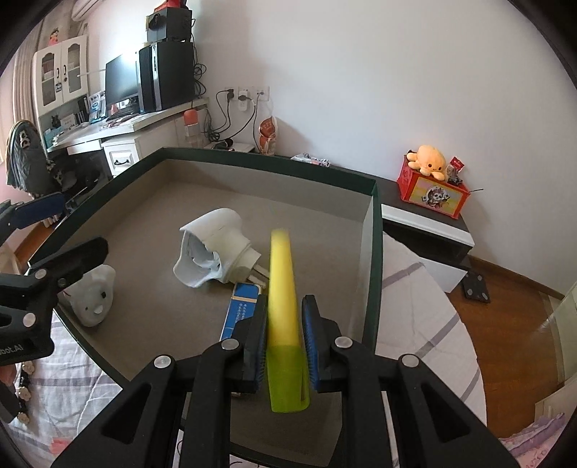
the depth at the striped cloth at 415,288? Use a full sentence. The camera sees the striped cloth at 415,288 at a depth of 17.5 cm.
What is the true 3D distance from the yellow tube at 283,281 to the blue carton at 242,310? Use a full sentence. As the crow flies, the yellow tube at 283,281 to the blue carton at 242,310 is 4.4 cm.
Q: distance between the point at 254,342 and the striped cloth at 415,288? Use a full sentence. Between the point at 254,342 and the striped cloth at 415,288, the distance is 16.3 cm.
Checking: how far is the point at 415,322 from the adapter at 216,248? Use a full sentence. The direct distance between the point at 415,322 and the adapter at 216,248 works out to 16.3 cm.
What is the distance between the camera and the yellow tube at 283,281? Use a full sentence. The yellow tube at 283,281 has a depth from the camera of 11.5 cm.
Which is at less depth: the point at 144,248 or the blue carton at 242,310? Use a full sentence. Weighing the point at 144,248 against the blue carton at 242,310 for camera distance, the nearer is the blue carton at 242,310.
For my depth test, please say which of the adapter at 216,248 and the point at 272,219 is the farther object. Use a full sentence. Of the adapter at 216,248 and the point at 272,219, the more remote from the camera is the point at 272,219.
